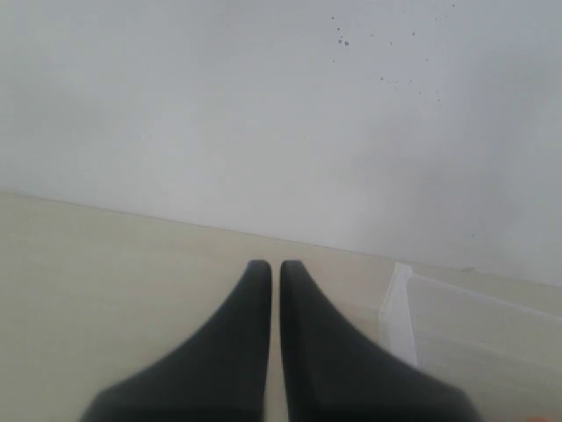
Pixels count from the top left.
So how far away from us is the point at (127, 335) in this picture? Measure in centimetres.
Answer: The depth is 42.9 centimetres.
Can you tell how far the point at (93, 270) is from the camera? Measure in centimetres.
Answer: Depth: 52.2 centimetres.
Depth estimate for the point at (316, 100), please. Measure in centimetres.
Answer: Maybe 51.4 centimetres.
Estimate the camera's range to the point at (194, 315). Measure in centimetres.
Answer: The point at (194, 315) sits about 46.8 centimetres away.
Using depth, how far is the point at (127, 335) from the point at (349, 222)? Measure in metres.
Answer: About 0.301 metres.
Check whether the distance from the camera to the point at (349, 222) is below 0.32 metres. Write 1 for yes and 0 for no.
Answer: 0
